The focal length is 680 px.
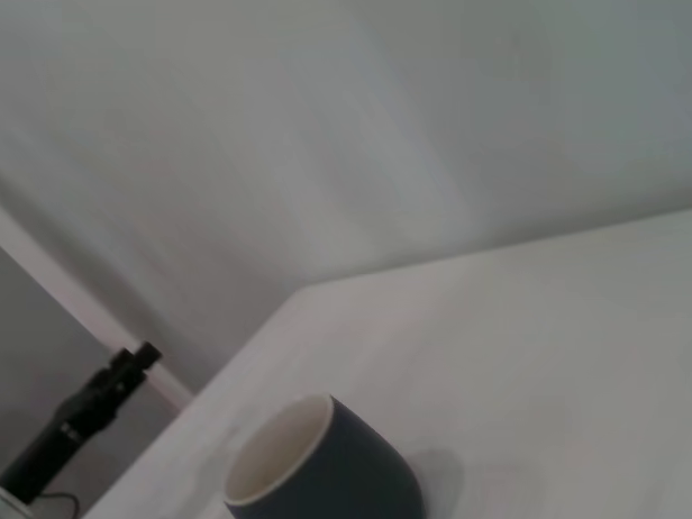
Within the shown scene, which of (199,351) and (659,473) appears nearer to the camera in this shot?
(659,473)

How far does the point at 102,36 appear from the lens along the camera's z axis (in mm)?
759

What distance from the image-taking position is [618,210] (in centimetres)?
53.3

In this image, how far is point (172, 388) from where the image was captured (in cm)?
150.0

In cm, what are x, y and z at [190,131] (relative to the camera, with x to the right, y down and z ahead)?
(-18.1, -14.9, 79.9)

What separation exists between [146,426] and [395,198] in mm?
1228

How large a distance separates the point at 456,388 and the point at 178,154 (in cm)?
49.5

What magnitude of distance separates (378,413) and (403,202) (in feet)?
0.711

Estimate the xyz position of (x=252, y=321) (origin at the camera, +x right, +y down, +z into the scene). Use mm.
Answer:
(-147, 98, 1066)

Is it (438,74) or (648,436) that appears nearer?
(648,436)

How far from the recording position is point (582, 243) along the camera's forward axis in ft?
1.799

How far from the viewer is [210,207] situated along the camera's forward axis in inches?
35.27

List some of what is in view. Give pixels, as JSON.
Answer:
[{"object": "gray cup", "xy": [349, 475]}]

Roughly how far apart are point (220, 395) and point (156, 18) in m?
0.430

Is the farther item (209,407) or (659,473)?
(209,407)

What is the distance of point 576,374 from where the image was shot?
44.3 centimetres

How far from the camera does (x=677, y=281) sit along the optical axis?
0.446m

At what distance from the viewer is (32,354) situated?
5.311 feet
